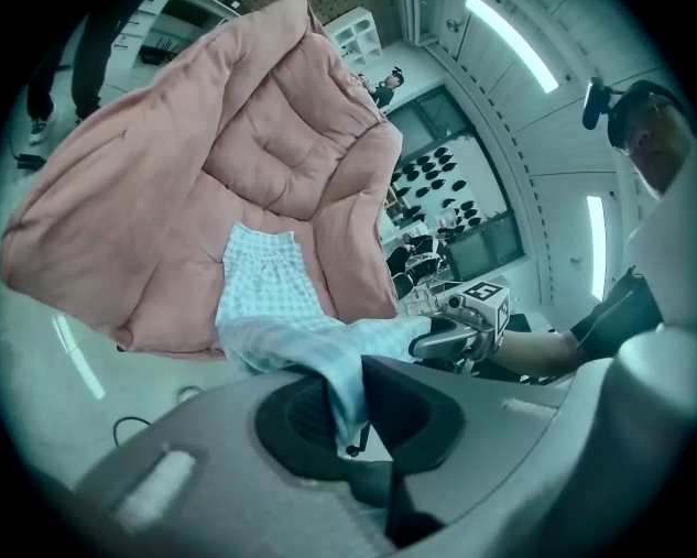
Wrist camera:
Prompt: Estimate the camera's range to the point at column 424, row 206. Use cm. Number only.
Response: 277.1

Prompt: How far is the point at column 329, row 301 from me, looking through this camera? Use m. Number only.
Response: 0.428

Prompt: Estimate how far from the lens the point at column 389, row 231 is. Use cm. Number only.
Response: 288.3

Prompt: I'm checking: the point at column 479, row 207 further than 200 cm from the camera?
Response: Yes

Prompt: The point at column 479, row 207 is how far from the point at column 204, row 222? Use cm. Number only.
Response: 367.8

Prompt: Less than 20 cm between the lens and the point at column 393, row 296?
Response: No

